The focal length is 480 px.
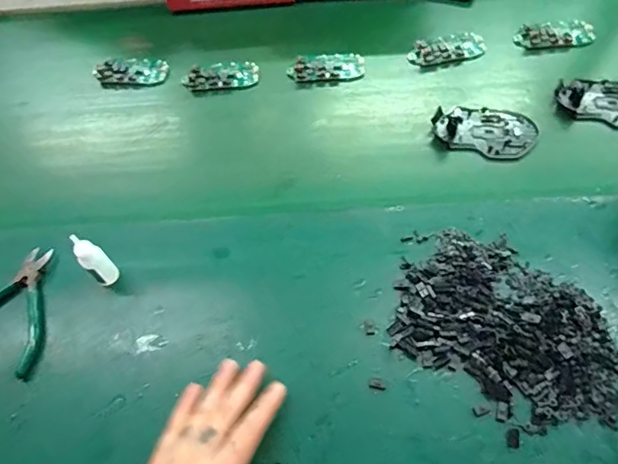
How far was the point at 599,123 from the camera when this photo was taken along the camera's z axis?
55.5 centimetres

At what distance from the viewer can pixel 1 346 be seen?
1.464 feet

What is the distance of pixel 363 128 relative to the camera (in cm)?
57.5

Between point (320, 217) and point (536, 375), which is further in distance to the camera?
point (320, 217)

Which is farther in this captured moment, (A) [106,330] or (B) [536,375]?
(A) [106,330]

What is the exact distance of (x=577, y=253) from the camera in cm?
46.1

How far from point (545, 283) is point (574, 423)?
12.3 centimetres

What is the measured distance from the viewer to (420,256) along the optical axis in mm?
470

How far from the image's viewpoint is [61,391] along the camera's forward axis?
1.404 feet

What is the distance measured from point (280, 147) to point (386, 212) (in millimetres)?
154

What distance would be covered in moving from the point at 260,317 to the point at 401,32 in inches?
18.40

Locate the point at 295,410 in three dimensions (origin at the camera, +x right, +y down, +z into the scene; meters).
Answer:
(-0.012, 0.150, 0.404)

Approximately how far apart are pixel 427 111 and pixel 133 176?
1.176 feet

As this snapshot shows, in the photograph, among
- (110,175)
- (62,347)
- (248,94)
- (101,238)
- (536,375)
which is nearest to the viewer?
(536,375)

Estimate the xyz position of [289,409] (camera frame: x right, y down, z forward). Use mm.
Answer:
(-16, 149, 404)

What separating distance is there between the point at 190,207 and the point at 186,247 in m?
0.053

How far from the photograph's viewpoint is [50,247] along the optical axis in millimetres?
494

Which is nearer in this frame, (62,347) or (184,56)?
(62,347)

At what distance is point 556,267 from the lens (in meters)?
0.456

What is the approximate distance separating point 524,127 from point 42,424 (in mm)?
577

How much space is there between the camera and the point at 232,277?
47.9cm

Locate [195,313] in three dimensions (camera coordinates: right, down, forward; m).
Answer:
(-0.110, 0.078, 0.464)

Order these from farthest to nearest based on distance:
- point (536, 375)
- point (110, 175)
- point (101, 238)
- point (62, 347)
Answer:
point (110, 175), point (101, 238), point (62, 347), point (536, 375)
